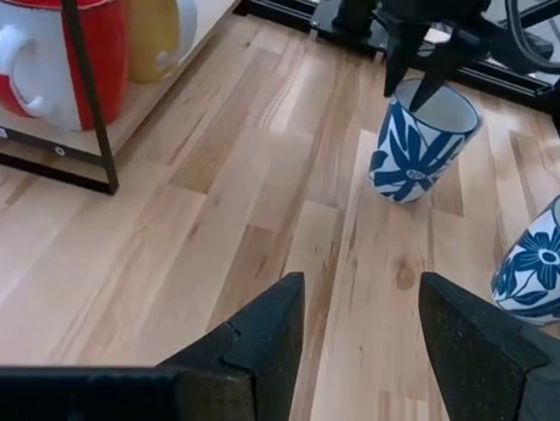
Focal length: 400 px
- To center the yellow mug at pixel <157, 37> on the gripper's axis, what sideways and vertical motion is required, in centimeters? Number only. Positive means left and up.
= [16, 9]
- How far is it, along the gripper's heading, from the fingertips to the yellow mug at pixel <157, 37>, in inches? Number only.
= 11
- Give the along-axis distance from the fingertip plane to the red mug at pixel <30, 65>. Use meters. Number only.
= 0.17
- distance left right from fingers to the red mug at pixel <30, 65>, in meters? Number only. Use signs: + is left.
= 0.20
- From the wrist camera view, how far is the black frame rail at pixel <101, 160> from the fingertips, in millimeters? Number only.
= 286
